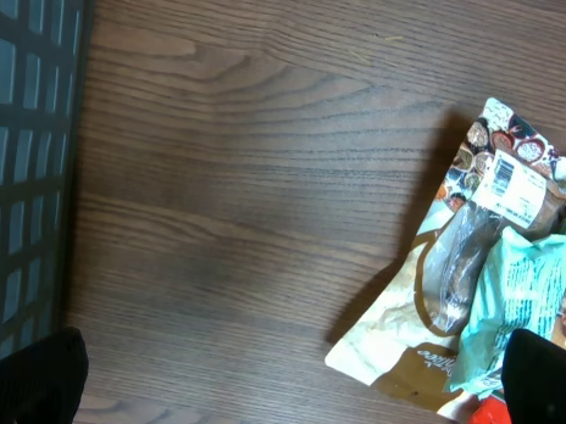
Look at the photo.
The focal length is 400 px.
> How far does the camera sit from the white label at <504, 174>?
~26.4 cm
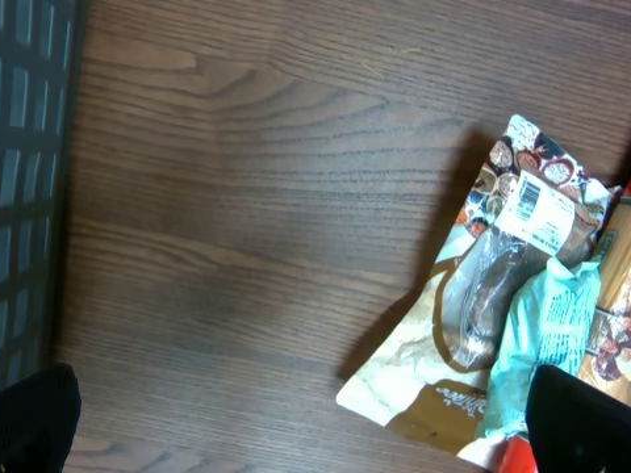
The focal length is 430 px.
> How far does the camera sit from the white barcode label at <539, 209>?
~27.4 cm
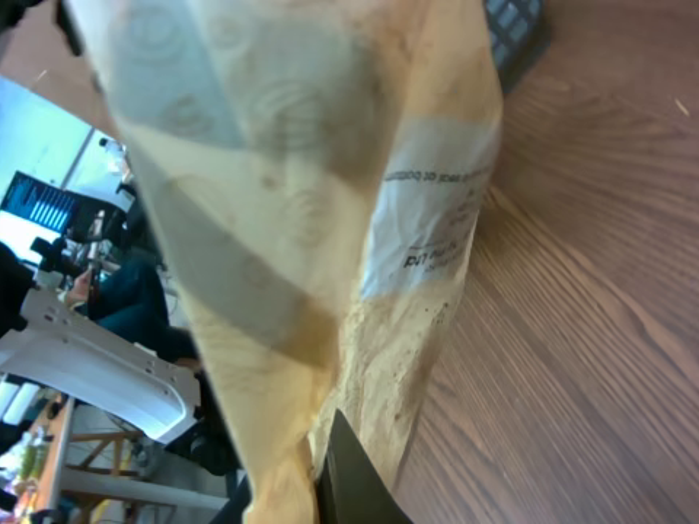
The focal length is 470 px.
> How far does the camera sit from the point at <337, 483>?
~6.3 cm
